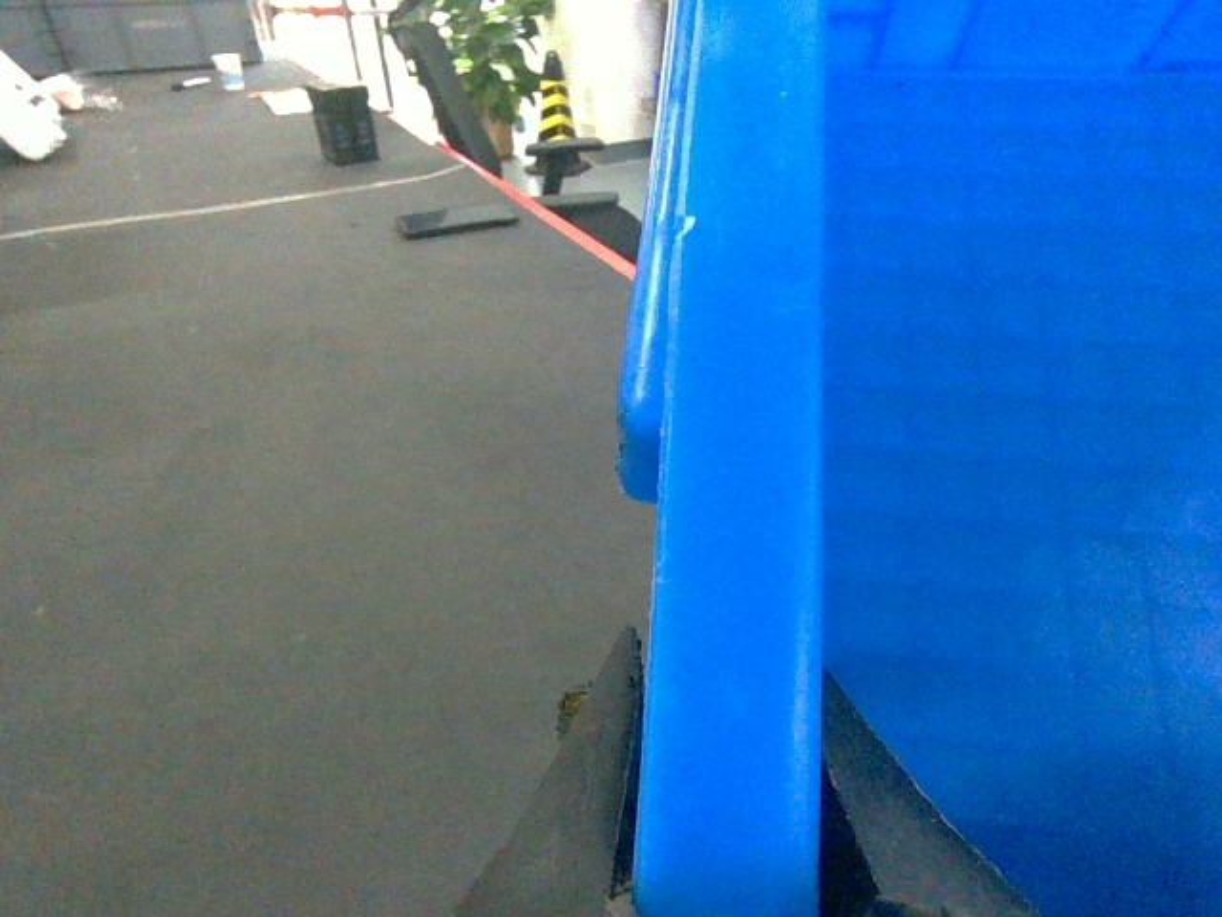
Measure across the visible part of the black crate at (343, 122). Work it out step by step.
Physical span: about 10.7 cm
Endpoints: (315, 128), (371, 117)
Span in pixels = sqrt((371 - 315)^2 + (128 - 117)^2) = 57 px
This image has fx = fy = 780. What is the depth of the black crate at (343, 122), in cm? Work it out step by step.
Distance from the camera = focal length * physical span / span in pixels = 780 * 10.7 / 57 = 146.4 cm
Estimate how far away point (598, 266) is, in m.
0.999
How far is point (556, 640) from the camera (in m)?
0.473
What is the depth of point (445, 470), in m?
0.638
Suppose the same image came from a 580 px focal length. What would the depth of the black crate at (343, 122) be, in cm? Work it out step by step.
Distance from the camera = focal length * physical span / span in pixels = 580 * 10.7 / 57 = 108.9 cm
